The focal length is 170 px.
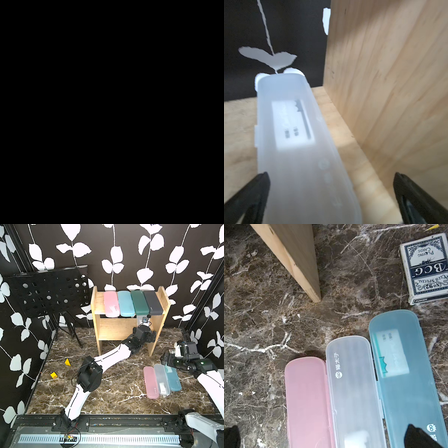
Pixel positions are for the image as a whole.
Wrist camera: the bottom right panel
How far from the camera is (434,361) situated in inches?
10.93

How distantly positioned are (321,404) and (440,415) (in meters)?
0.169

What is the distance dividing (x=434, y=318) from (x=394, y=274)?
0.094 meters

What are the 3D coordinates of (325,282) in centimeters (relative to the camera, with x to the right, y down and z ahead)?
(-2.2, -9.5, 32.8)

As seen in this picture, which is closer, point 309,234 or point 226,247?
point 309,234

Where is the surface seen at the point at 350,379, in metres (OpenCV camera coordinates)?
(0.021, 0.066, 0.279)

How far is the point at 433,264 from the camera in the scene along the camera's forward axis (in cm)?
28.0

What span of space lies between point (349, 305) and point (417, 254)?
0.128m

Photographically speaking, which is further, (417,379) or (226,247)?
(226,247)

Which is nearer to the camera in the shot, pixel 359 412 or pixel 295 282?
pixel 359 412

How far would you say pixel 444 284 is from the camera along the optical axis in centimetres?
27.3

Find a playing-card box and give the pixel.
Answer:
(427, 268)

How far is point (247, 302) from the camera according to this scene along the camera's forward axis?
13.82 inches

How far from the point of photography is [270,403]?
310 mm

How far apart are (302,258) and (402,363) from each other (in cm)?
20.4

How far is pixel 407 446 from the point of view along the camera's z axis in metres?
0.096

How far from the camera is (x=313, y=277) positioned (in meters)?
0.286

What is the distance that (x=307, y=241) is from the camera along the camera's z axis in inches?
11.02
